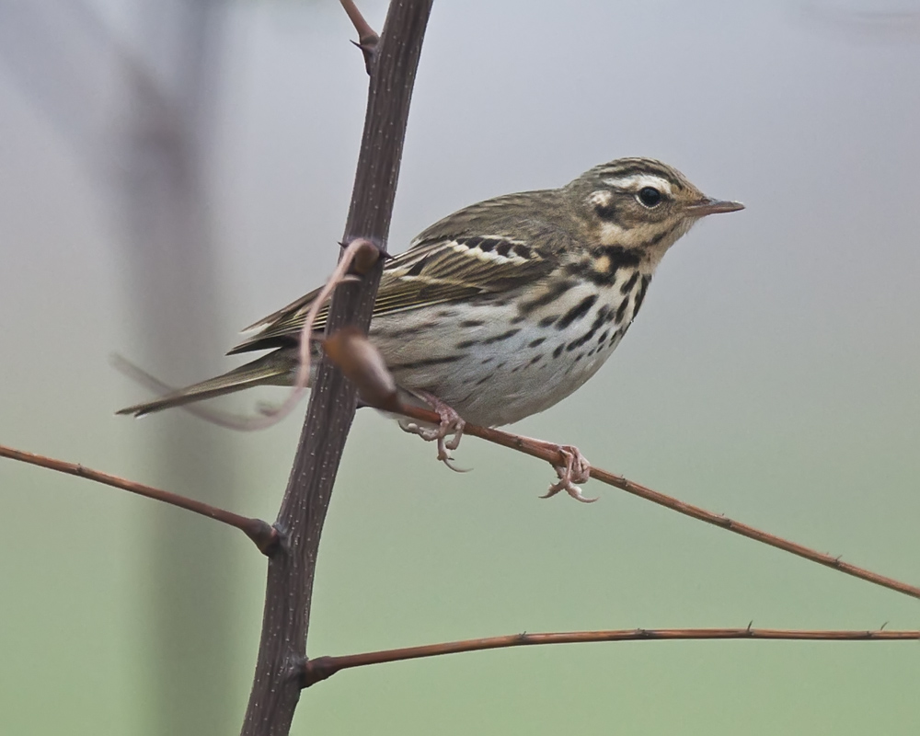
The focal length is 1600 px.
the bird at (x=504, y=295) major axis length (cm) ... 15.0
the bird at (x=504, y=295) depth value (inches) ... 14.4
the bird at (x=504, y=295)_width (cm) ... 4.9
